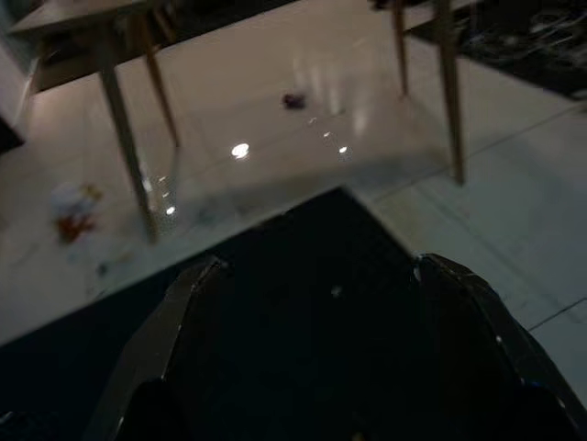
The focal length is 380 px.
The spot at (116, 254) lies at roughly 117.8 centimetres from the camera.
The camera sees the spot at (355, 244) at a depth of 103.6 centimetres.
Looking through the camera, the spot at (122, 264) is about 114.5 centimetres away.
The scene depth at the spot at (370, 217) is 109.9 centimetres.
As the crow flies, the spot at (527, 305) to the spot at (442, 171) is 48.1 centimetres.
